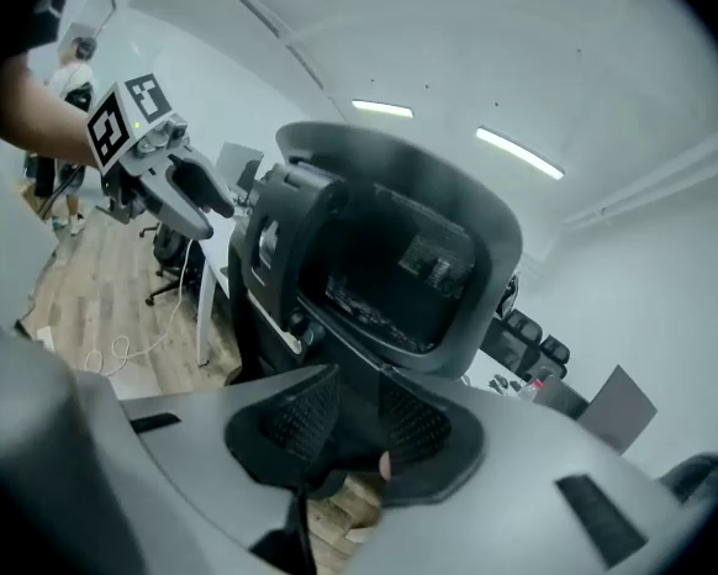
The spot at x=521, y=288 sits 9.4 feet from the camera.
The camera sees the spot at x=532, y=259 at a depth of 8.5 feet.
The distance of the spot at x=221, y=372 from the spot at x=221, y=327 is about 1.3 feet.
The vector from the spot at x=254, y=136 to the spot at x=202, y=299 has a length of 11.7 feet.
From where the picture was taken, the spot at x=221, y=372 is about 3.3 feet away.
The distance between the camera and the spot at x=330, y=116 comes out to 11.0 feet.
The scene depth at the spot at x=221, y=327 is 4.2 feet.
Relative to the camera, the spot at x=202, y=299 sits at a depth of 2.5 feet.
